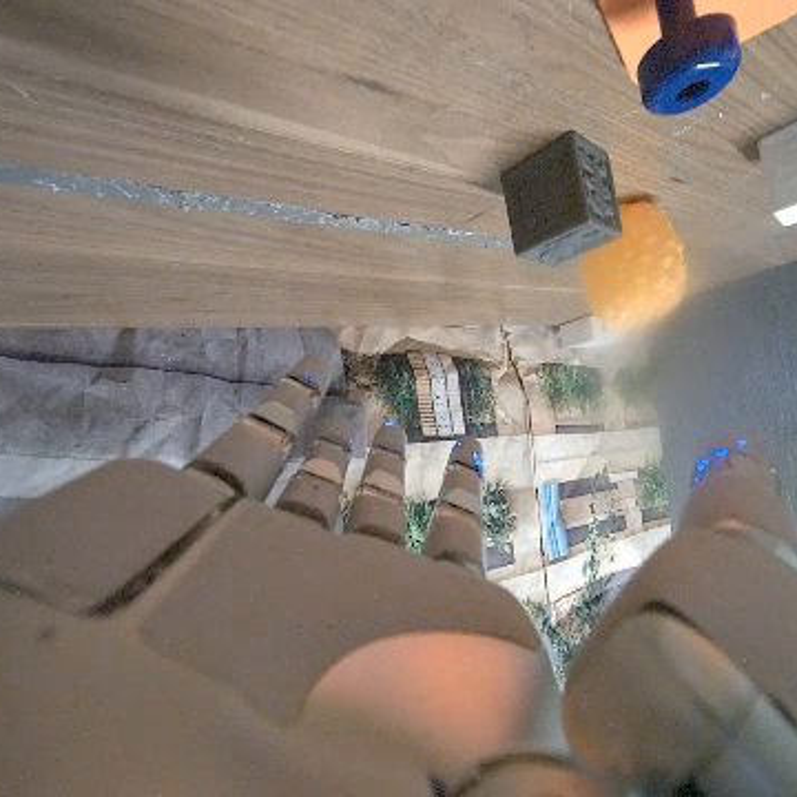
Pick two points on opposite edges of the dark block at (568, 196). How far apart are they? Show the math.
Physical size ≈ 7.0 cm
Edge pixels: (507, 210), (615, 186)
Size in pixels = √((615 − 507)² + (210 − 186)²) = 111 px
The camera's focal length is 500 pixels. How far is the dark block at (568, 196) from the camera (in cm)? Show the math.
Distance = focal length × physical size ÷ size in pixels = 500 × 7.0 ÷ 111 = 31.5 cm
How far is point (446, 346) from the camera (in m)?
0.746
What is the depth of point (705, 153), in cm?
35.7
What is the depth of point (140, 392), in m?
0.483
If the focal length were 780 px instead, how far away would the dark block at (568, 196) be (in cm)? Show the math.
Distance = focal length × physical size ÷ size in pixels = 780 × 7.0 ÷ 111 = 49.2 cm
